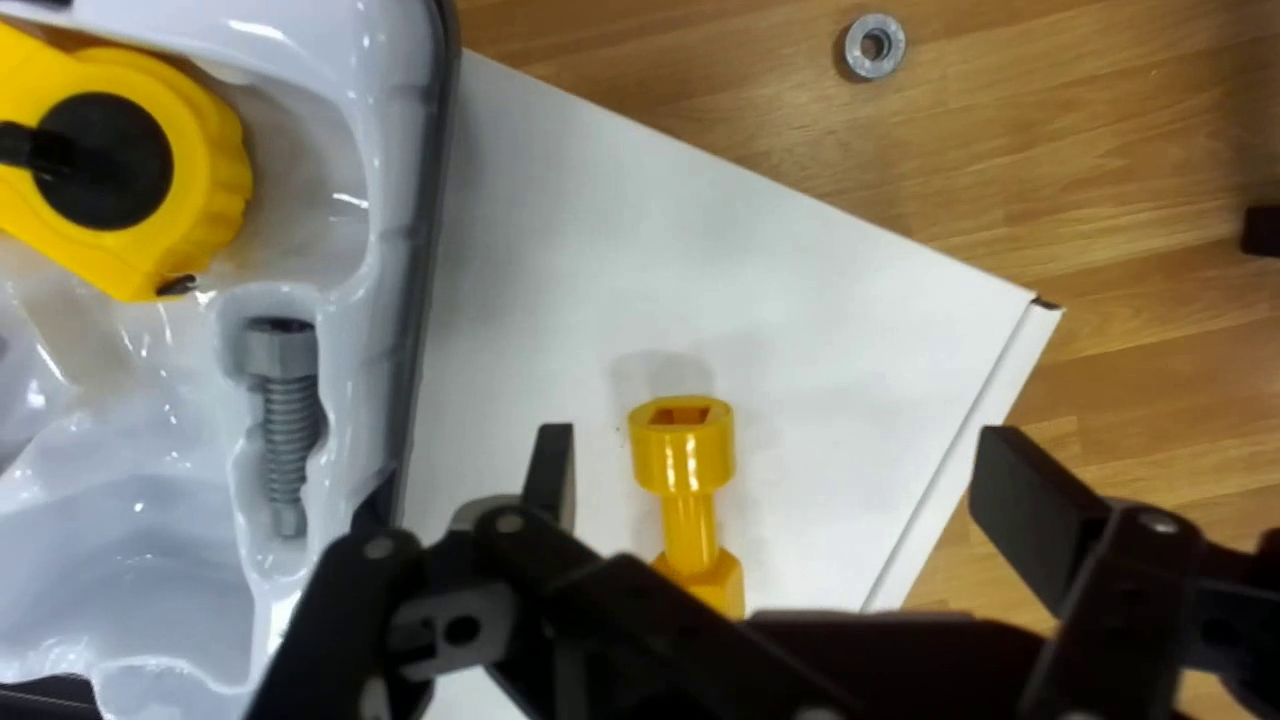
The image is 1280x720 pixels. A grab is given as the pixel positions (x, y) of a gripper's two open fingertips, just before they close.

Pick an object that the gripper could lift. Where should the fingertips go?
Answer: [[675, 353], [690, 606]]

